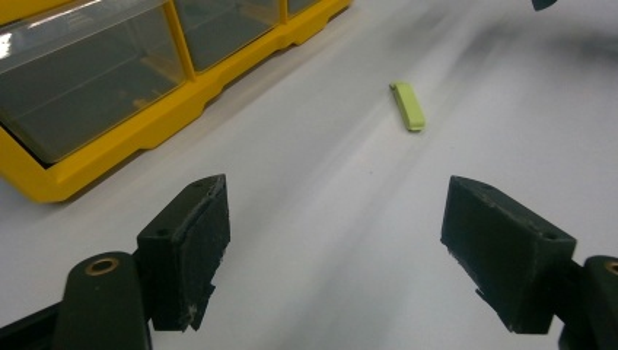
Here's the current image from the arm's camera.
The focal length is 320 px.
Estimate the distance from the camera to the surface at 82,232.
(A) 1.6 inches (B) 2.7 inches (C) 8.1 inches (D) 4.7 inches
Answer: C
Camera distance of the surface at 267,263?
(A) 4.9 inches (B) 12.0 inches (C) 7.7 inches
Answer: C
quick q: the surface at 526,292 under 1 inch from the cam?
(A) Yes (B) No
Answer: B
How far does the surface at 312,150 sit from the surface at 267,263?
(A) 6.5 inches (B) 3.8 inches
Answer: B
